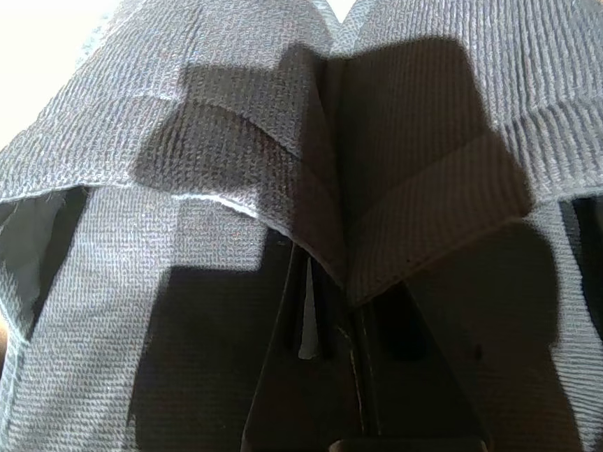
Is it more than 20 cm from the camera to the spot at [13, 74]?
yes
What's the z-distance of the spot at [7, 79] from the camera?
approx. 32.9 cm
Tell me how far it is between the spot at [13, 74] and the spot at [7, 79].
approx. 0.7 cm
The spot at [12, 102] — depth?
approx. 33.6 cm
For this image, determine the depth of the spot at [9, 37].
approx. 31.7 cm
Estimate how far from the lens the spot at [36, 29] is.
approx. 31.4 cm
